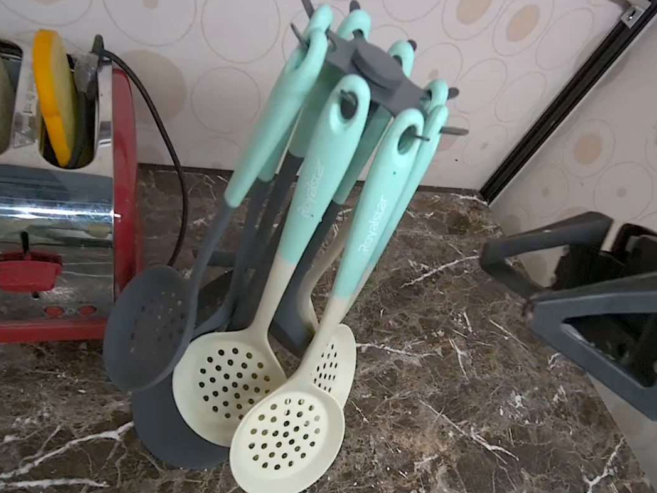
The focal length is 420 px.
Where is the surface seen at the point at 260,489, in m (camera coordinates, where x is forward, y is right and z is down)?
(0.344, -0.058, 0.196)

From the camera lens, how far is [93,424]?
0.43 metres

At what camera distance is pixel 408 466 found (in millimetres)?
521

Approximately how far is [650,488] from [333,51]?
83.4cm

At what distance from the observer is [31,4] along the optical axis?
1.679 feet

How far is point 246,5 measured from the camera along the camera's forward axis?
58.5 centimetres

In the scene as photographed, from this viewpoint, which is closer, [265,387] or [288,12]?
[265,387]

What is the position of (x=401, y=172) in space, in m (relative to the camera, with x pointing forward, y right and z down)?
(0.221, 0.038, -0.034)

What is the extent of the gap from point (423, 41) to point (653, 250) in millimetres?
572

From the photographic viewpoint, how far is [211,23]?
588mm

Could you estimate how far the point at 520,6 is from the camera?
2.312 feet

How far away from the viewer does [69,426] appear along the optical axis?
420 mm

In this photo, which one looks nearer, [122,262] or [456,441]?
[122,262]

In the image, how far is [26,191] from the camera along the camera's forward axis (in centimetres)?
35.7

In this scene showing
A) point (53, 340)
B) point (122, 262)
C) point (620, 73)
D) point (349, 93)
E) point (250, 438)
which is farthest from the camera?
point (620, 73)

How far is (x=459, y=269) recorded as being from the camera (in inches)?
31.57

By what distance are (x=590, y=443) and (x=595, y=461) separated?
1.12 inches

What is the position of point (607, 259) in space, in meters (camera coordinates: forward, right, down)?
(0.250, 0.170, 0.008)

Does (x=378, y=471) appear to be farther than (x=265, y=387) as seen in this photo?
Yes

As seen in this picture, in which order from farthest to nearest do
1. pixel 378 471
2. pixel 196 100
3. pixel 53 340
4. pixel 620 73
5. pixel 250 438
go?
pixel 620 73 > pixel 196 100 > pixel 378 471 > pixel 53 340 > pixel 250 438

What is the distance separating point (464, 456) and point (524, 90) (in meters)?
0.65

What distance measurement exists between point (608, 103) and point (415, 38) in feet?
1.38

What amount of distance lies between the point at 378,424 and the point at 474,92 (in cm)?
59.5
